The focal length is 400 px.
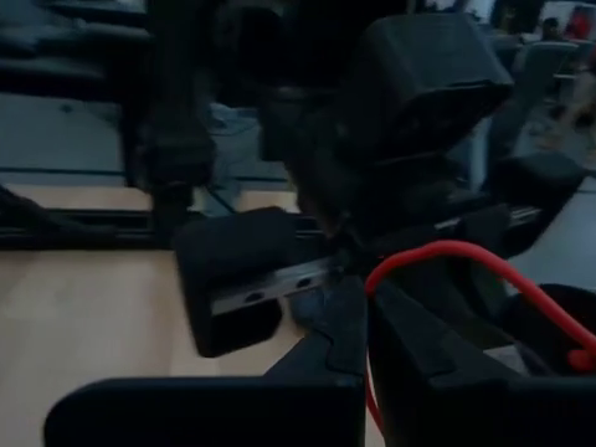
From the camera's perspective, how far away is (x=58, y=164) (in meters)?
2.532

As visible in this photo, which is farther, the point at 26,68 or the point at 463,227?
the point at 26,68

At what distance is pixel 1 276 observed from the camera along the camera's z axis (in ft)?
1.531

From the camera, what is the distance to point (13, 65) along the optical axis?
0.792 meters

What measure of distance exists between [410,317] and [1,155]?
10.121 feet

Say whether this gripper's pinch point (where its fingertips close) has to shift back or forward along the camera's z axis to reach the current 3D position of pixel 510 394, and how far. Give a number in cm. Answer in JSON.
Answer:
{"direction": "back", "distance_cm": 7.2}

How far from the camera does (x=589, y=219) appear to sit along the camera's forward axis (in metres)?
2.734

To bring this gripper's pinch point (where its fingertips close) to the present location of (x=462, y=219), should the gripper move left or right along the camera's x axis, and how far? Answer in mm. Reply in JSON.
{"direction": "right", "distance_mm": 46}

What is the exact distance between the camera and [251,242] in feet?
0.443

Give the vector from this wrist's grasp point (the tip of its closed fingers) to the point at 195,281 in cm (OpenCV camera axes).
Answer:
(-5.1, -0.1, 2.2)

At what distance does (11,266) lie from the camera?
0.483 m

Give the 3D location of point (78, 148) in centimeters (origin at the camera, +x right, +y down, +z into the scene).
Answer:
(-144.1, -49.6, 276.5)

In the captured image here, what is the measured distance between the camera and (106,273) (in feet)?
1.597

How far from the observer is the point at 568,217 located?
2694mm

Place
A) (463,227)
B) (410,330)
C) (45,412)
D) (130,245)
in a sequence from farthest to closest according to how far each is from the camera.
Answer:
(130,245), (45,412), (463,227), (410,330)

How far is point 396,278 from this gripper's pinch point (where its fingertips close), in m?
0.037

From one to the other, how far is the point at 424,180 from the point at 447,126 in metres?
0.027

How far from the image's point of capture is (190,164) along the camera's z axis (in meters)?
0.483

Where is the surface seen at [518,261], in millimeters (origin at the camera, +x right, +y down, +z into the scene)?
(1213, 208, 2127)

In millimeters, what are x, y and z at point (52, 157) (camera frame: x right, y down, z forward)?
(-1518, -413, 2610)

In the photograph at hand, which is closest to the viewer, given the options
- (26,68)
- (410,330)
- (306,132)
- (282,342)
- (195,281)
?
(410,330)

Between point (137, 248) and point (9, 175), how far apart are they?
2303 mm

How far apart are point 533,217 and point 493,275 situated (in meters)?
0.068

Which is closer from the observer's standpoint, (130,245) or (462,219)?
(462,219)

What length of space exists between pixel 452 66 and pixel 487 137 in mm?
1851

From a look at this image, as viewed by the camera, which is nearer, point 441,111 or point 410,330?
point 410,330

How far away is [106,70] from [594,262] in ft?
8.395
